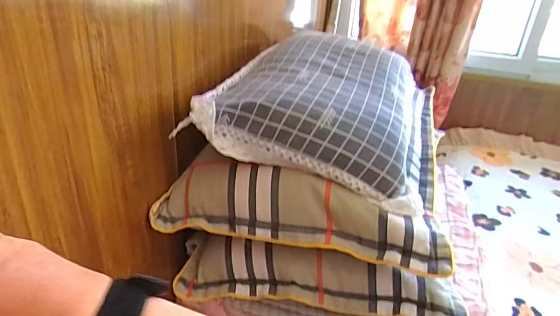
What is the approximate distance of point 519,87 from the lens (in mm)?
1275

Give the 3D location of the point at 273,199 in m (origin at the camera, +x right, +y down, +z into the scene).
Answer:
(-0.008, 0.051, 0.487)

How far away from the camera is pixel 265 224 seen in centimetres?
48.9

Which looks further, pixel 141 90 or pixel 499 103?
pixel 499 103

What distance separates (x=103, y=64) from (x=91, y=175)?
10.9cm

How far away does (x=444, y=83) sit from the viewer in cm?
120.1

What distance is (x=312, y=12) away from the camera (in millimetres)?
1300

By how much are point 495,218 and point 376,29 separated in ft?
2.117

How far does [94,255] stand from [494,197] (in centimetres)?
101.3

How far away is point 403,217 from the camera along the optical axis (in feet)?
1.492

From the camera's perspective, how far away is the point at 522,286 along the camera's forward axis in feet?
2.636

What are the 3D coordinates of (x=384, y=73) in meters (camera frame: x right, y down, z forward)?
(0.162, -0.131, 0.619)

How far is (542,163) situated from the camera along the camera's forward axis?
127.4cm

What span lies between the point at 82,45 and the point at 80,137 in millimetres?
82

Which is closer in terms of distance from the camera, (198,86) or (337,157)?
(337,157)

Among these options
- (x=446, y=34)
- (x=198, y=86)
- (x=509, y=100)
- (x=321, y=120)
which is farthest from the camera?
(x=509, y=100)

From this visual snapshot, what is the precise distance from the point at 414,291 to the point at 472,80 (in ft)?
3.596

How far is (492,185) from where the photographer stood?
113.6cm

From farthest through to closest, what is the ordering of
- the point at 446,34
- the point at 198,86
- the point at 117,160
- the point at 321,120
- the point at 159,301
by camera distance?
the point at 446,34 > the point at 198,86 > the point at 321,120 > the point at 117,160 > the point at 159,301

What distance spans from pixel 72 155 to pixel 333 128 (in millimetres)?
278

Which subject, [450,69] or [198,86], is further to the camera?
[450,69]

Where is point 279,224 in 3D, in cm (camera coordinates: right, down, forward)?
(0.0, 8.0, 48.4)

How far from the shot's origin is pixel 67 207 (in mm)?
370
